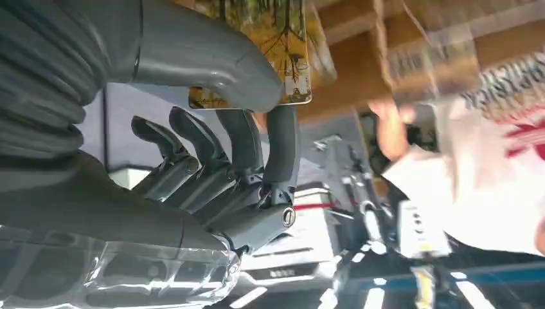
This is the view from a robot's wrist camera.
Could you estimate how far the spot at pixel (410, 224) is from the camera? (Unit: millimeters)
Approximately 1830 mm
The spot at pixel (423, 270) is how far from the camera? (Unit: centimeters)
Approximately 178.6 cm
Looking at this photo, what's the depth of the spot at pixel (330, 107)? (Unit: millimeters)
Approximately 220 mm
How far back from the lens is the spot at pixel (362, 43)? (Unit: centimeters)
Approximately 21.4 cm
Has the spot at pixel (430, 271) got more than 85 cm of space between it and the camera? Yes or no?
Yes
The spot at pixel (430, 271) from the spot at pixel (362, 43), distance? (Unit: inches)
Approximately 78.9 in
